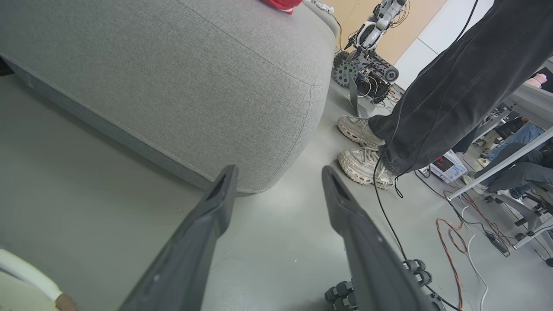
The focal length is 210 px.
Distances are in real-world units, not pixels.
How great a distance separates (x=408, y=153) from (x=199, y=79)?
74.4 cm

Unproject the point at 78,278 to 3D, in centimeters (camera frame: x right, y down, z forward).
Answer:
(-27.5, 15.7, 26.9)

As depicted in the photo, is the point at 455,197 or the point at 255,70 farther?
the point at 455,197

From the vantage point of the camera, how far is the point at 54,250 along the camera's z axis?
10.70 inches

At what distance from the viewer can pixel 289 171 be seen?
0.663m

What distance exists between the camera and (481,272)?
82.4 centimetres

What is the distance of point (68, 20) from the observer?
24.8 centimetres

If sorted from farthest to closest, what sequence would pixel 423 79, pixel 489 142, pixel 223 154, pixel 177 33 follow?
pixel 489 142
pixel 423 79
pixel 223 154
pixel 177 33

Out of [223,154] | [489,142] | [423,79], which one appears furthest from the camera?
[489,142]

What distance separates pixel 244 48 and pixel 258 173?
18.1 cm

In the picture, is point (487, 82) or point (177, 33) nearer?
point (177, 33)

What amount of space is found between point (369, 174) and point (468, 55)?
18.33 inches

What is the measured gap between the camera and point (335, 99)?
1.378m

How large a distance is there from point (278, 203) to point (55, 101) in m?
0.493

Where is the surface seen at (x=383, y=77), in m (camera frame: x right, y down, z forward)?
(0.888, -0.738, 1.731)

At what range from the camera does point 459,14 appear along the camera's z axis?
2.677 metres

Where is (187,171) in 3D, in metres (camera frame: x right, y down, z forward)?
(-0.156, 0.010, 0.359)

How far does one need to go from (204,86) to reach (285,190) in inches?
15.50

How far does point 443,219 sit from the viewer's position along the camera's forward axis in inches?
38.37

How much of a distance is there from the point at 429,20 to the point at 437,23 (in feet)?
0.388

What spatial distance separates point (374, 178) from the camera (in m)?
0.811

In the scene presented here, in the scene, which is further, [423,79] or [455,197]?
[455,197]

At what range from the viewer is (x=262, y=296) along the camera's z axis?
0.391 metres
